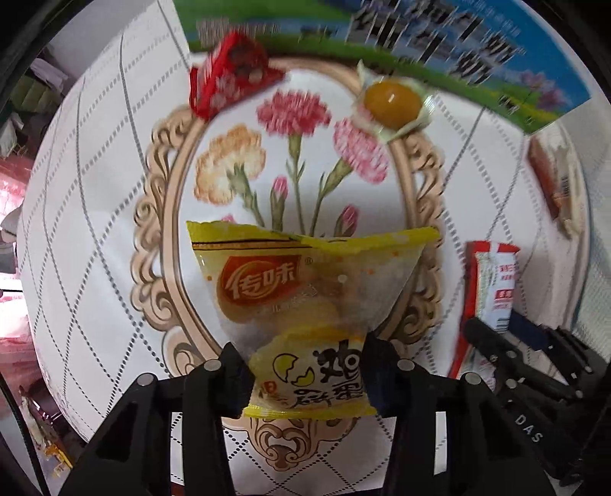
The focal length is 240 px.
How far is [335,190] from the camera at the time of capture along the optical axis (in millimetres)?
123

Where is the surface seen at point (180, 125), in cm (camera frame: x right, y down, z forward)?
(-8.1, -8.4, 11.6)

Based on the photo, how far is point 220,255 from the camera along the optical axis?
72mm

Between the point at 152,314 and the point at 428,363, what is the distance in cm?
17.5

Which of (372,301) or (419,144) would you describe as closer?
(372,301)

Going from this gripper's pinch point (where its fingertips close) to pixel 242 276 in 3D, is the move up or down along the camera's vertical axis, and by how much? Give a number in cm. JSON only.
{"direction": "up", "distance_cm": 2.9}

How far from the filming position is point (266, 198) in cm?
12.0

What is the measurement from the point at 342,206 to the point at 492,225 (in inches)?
4.40

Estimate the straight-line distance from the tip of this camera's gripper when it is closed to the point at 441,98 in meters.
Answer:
0.19

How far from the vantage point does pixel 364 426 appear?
0.412 feet

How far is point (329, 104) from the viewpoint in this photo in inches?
4.90

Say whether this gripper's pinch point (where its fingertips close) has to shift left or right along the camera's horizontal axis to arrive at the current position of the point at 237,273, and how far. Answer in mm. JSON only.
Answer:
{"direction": "left", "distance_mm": 22}

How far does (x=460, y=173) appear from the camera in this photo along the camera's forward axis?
4.98 inches

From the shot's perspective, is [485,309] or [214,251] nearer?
[214,251]

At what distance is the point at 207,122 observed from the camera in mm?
118

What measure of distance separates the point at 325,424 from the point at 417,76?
26.1 cm

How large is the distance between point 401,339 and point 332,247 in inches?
3.29

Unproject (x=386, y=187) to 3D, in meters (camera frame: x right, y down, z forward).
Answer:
(0.045, -0.041, 0.124)

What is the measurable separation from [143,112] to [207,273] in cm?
14.1

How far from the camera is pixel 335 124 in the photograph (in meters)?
0.12

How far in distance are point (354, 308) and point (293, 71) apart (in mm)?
156

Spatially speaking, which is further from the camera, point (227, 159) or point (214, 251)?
point (227, 159)

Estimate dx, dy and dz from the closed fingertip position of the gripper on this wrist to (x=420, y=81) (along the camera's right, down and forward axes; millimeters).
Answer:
(91, -176, 1)

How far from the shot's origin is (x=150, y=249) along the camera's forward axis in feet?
0.38

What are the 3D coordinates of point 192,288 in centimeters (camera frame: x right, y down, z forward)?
(-6.4, 1.7, 11.9)
